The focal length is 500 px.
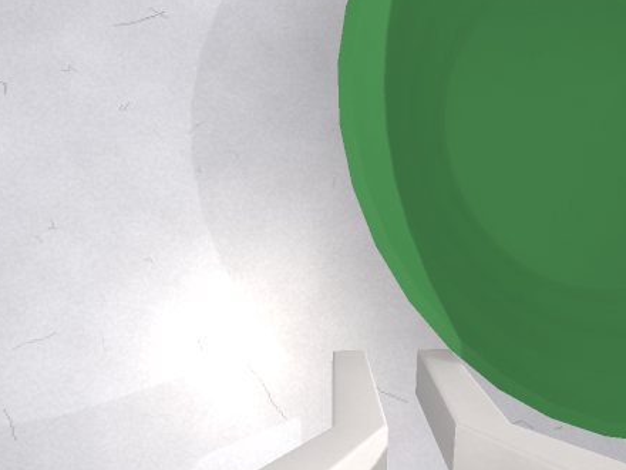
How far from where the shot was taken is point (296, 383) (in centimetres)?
12.3

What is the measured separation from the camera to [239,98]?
0.128 metres

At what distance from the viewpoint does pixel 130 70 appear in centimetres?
12.3

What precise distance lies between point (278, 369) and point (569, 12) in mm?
126

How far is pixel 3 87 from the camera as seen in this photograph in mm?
118

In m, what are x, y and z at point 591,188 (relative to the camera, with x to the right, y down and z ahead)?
(0.075, -0.012, 0.139)

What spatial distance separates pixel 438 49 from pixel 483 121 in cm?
2.2

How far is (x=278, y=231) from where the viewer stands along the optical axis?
0.126 meters

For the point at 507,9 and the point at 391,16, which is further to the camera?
the point at 507,9

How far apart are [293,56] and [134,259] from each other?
0.216ft

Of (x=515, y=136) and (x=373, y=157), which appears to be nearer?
(x=373, y=157)

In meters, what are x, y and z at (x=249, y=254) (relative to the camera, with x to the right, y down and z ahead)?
(-0.016, 0.005, 0.124)

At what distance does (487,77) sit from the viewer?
13.7 centimetres

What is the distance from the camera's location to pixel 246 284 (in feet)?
0.404

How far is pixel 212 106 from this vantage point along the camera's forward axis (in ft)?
0.414

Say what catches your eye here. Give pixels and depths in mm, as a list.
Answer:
- plate [566,188]: 138 mm

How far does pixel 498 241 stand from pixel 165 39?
0.327 feet
